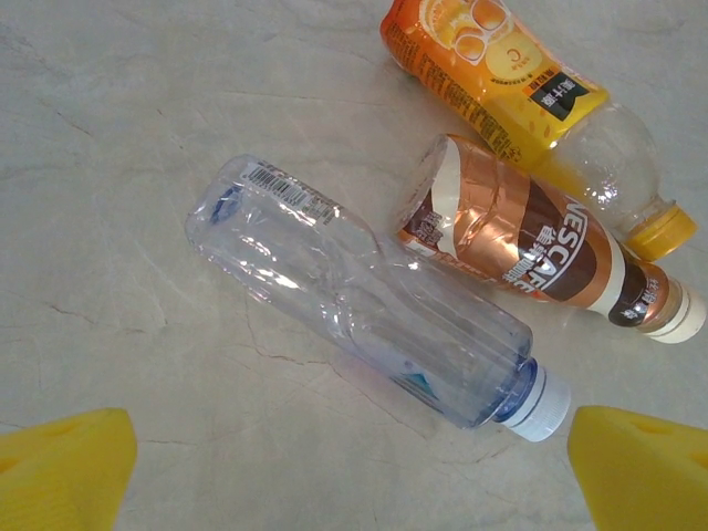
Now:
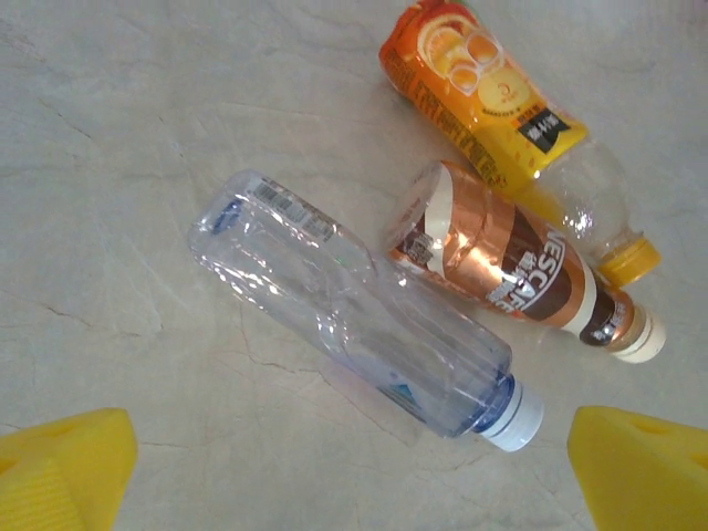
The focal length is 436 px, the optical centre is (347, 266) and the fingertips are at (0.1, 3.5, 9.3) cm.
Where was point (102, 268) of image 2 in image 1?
[104, 264]
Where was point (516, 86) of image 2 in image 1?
[527, 52]
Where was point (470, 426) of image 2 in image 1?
[490, 415]
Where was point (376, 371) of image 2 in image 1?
[388, 360]
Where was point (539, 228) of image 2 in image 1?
[557, 200]
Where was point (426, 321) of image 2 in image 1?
[439, 305]
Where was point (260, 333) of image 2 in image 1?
[266, 325]
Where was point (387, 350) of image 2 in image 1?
[399, 337]
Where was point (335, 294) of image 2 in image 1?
[342, 282]
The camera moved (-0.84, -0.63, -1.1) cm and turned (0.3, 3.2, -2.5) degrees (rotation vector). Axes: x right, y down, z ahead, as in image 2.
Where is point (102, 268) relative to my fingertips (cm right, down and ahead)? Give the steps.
Match in image 1: (104, 264)
Lens distortion: small
Without the rotation = (104, 264) rotated by (-0.3, -3.2, 2.5) degrees = (71, 255)
Parallax in x = 71 - 102 = -31 px
Pixels from centre = 71 - 347 = -276 px
Depth = (focal length · move right - pixels from centre · move ahead) / parallax = (436 · (-0.84) - (-276) · (-1.1)) / (-31) = (-366.24 - 303.6) / (-31) = -669.84 / (-31) = 21.6 cm
Right of the camera ≈ -12.3 cm
Down from the camera ≈ 0.1 cm
From the fingertips = (right, down, depth) - fingertips = (-12.3, 0.1, 21.6) - (0.1, 3.5, 9.3) = (-12.4, -3.4, 12.3) cm
Between the fingers? no
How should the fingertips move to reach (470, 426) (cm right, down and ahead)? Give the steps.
Match in image 1: (490, 415)
Lens distortion: small
Without the rotation = (490, 415) rotated by (-0.3, -3.2, 2.5) degrees = (457, 421)
Parallax in x = 457 - 470 = -13 px
Pixels from centre = 457 - 347 = 110 px
Depth = (focal length · move right - pixels from centre · move ahead) / parallax = (436 · (-0.84) - 110 · (-1.1)) / (-13) = (-366.24 - (-121)) / (-13) = -245.24 / (-13) = 18.9 cm
Right of the camera = (x - centre x) · depth / focal length = (470 - 347) · 18.9 / 436 = 5.3 cm
Down from the camera = (y - centre y) · depth / focal length = (426 - 266) · 18.9 / 436 = 6.9 cm
From the fingertips = (right, down, depth) - fingertips = (5.3, 6.9, 18.9) - (0.1, 3.5, 9.3) = (5.2, 3.4, 9.6) cm
Between the fingers? no
